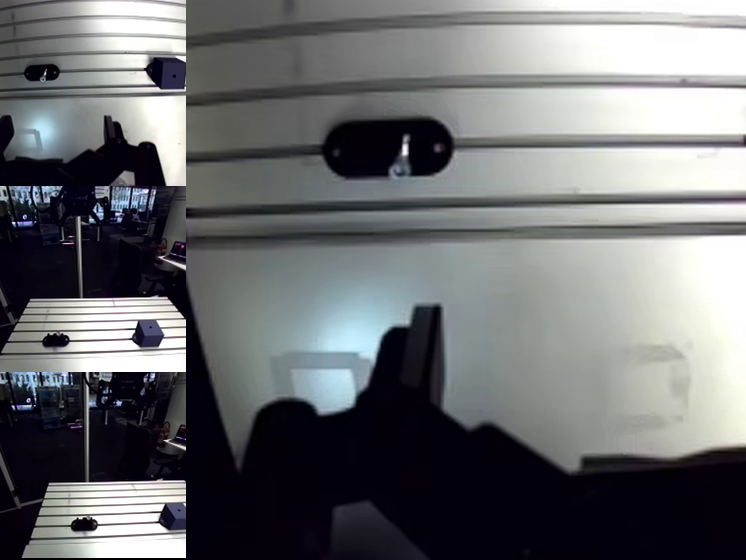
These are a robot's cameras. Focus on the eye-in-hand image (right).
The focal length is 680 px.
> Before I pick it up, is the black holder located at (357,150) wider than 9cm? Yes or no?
No.
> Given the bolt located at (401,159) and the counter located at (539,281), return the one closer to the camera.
Looks like the bolt.
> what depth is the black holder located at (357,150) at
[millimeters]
Its depth is about 522mm.
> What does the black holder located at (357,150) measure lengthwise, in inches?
I'd say 4.1in.
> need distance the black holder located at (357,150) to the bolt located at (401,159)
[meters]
roughly 0.048m
